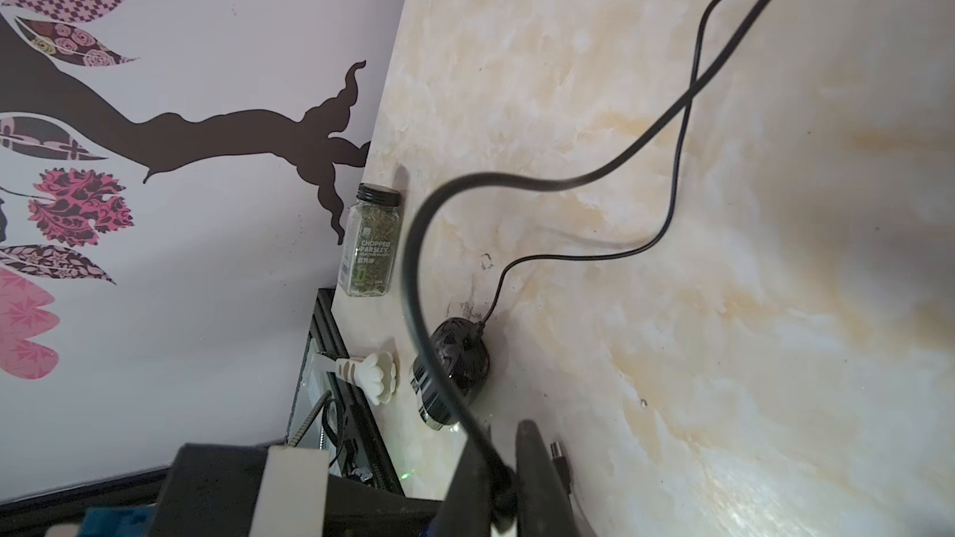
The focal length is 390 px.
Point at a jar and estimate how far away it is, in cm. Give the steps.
Location: (373, 215)
Edge pixels: (363, 295), (379, 186)
Size in the image = √((379 - 363)² + (295 - 186)²) = 110 px
Physical size ≈ 10.8 cm
Depth = focal length · physical size / size in the image = 390 · 10.8 / 110 = 38.3 cm
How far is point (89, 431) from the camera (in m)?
0.511
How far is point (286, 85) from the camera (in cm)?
49.1
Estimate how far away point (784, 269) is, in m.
0.154
